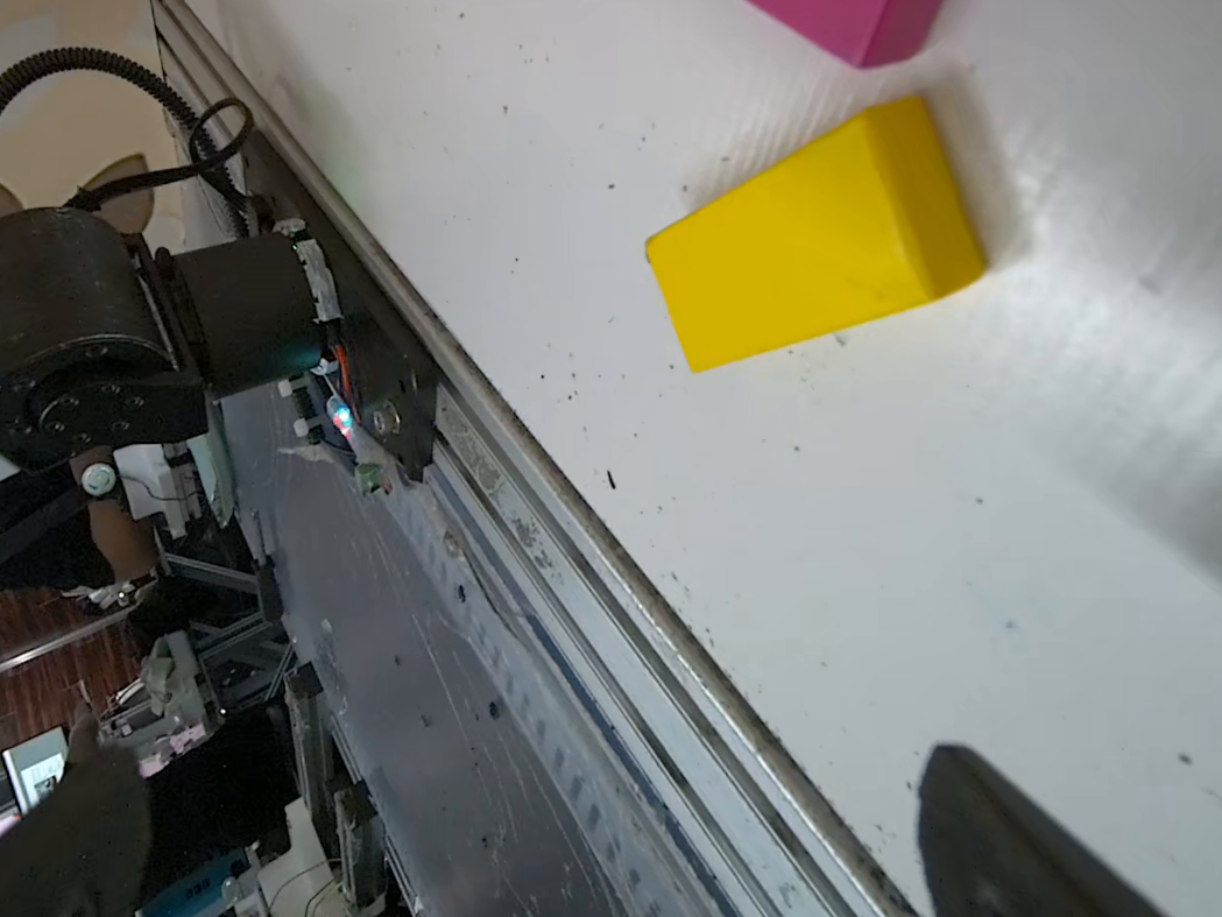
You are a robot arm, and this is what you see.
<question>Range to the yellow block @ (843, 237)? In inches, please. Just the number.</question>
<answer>4.7</answer>
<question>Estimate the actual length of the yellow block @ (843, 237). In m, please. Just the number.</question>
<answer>0.054</answer>
